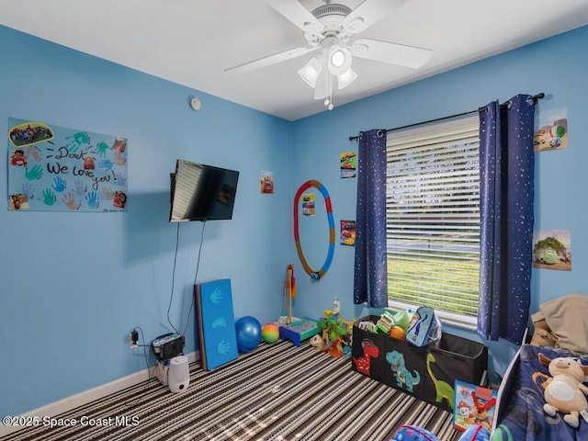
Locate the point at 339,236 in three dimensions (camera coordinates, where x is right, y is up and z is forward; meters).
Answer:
(0.49, -0.17, 3.21)

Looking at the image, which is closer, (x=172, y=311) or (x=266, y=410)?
(x=266, y=410)

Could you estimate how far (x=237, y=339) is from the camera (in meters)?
2.94

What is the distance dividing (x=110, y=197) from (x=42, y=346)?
109 cm

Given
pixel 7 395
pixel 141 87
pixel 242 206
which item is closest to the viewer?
pixel 7 395

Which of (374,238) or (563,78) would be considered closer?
(563,78)

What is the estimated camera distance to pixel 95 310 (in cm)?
221

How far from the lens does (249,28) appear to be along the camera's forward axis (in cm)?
188

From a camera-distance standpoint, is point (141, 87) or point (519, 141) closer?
point (519, 141)

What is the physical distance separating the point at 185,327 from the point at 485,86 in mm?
3173

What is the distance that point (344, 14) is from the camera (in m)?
1.41

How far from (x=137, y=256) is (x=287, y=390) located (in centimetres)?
160

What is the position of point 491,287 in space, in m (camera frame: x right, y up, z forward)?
(1.41, -0.48, 2.13)

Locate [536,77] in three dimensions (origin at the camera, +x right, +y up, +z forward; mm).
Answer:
(1640, 968, 2021)

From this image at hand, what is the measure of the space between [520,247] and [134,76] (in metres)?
3.13

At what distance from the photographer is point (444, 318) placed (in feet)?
8.15

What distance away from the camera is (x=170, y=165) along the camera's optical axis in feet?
8.57

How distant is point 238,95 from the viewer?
290cm

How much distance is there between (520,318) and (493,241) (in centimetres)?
53

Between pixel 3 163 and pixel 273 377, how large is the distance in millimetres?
2450

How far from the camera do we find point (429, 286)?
8.55 feet

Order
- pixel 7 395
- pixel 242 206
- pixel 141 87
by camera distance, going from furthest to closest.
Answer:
1. pixel 242 206
2. pixel 141 87
3. pixel 7 395

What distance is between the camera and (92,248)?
2.19 meters
